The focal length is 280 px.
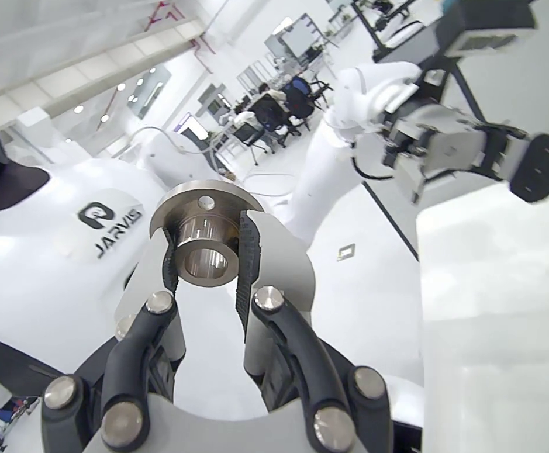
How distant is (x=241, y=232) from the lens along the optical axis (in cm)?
12.5

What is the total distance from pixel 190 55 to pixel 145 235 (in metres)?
6.676

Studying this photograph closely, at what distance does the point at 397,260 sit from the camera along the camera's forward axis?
5.218ft

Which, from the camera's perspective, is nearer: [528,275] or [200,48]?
[528,275]

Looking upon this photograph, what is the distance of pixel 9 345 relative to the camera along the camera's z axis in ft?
0.664

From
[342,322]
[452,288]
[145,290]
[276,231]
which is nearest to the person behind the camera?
[145,290]

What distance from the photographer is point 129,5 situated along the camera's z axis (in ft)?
15.408

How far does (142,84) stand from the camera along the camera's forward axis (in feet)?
18.475

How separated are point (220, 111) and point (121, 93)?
2.145 meters

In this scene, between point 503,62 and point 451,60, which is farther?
point 503,62

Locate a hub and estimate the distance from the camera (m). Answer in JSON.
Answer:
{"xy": [204, 203], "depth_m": 0.124}

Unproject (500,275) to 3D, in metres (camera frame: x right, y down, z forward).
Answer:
(0.362, 0.079, 0.479)

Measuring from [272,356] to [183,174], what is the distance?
0.419 m

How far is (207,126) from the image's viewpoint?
18.544 ft

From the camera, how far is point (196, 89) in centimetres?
581.8

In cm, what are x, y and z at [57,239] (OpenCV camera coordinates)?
(-20.9, 1.3, 23.9)

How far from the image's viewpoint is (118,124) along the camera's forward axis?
221.57 inches
